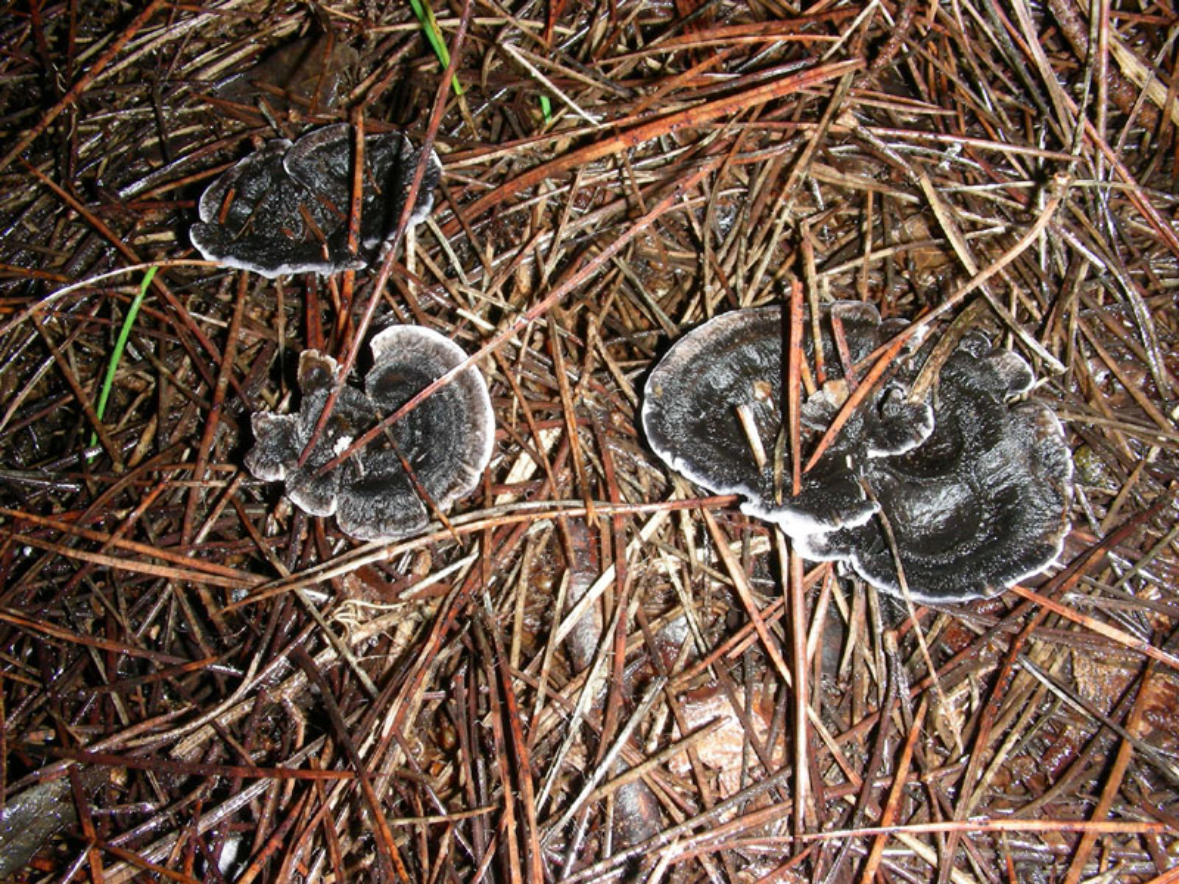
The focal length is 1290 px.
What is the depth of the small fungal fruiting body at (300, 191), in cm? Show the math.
Edge pixels: (189, 226), (437, 188)
Real size ~ 5.5 cm
Size in pixels = sqrt((437 - 189)**2 + (226 - 188)**2) = 251 px
Distance = focal length * real size / size in pixels = 1290 * 5.5 / 251 = 28.3 cm
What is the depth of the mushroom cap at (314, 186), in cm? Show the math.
Edge pixels: (189, 226), (435, 189)
Real size ~ 5.4 cm
Size in pixels = sqrt((435 - 189)**2 + (226 - 189)**2) = 249 px
Distance = focal length * real size / size in pixels = 1290 * 5.4 / 249 = 28.0 cm
